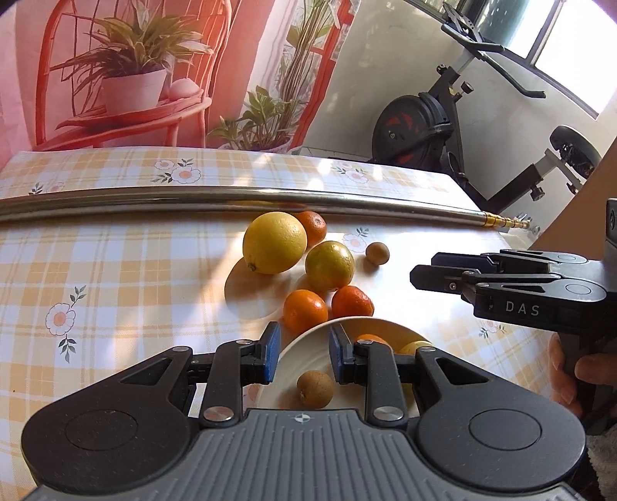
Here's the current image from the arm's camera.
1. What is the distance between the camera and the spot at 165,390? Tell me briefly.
2.6 inches, roughly.
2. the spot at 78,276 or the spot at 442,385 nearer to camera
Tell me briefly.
The spot at 442,385.
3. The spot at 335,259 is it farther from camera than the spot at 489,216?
no
